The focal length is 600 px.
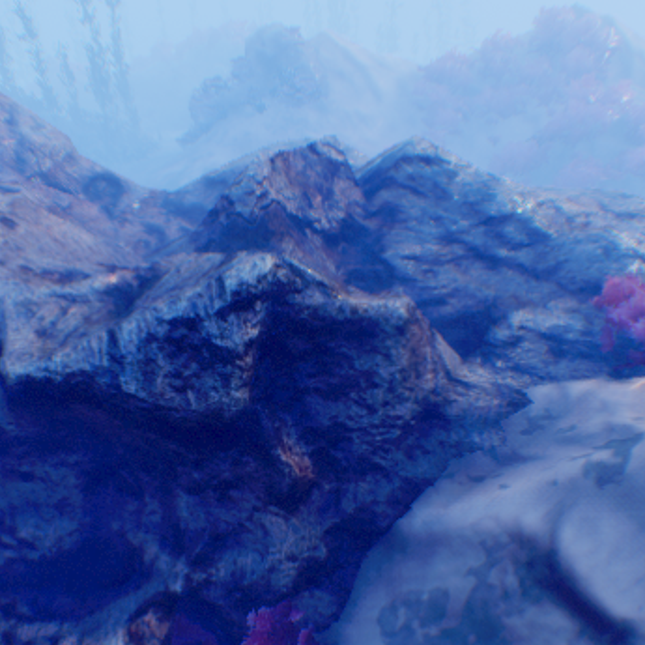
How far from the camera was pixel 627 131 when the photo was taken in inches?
811

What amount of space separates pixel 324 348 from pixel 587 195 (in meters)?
6.27

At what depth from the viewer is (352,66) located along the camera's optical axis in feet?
80.2

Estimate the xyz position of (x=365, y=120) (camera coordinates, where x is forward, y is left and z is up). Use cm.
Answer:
(2296, -142, 688)

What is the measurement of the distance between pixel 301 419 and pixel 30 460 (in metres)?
2.61

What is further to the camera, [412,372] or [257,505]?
[412,372]

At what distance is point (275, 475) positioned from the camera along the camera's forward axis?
5027 millimetres

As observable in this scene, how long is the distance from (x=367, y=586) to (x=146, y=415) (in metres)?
2.53

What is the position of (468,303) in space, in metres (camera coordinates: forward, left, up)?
(7.12, -1.65, 0.15)

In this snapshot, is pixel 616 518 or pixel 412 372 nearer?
pixel 616 518

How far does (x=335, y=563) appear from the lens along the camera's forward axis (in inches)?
210

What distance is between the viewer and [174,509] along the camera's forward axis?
531 cm

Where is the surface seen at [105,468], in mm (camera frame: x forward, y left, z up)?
(5563, 2126, -1436)

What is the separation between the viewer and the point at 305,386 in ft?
17.8

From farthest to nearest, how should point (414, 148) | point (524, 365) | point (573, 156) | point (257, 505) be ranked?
point (573, 156) → point (414, 148) → point (524, 365) → point (257, 505)

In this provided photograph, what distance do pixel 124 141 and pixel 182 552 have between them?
2839 centimetres

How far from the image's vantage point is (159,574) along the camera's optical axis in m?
5.12

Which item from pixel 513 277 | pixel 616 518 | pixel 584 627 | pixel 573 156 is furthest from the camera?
pixel 573 156

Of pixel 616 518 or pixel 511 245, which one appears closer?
pixel 616 518

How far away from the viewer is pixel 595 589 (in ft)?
13.0

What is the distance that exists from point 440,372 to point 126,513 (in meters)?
3.34

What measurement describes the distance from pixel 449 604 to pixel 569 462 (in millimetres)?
1472

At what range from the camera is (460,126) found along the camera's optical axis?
2321 cm
